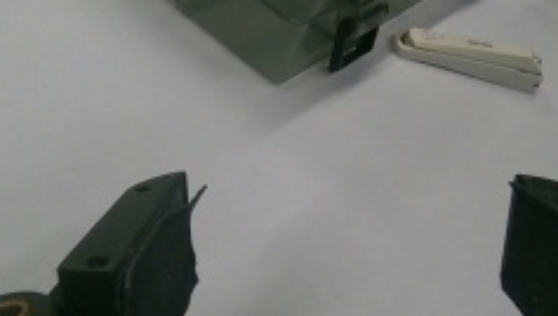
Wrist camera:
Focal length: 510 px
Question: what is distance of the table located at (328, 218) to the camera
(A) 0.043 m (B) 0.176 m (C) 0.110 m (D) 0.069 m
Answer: B

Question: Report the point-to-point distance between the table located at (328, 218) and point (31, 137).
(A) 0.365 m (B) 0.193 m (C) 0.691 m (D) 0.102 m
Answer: D

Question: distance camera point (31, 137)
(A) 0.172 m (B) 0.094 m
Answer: A

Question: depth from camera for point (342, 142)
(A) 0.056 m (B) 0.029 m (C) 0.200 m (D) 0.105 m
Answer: C

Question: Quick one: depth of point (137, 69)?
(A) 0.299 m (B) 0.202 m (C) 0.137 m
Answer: B

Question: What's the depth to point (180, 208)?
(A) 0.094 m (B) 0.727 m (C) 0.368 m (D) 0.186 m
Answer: A

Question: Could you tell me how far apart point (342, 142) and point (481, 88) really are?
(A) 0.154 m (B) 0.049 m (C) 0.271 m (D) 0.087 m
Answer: D

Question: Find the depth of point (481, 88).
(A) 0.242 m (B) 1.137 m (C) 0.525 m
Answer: A

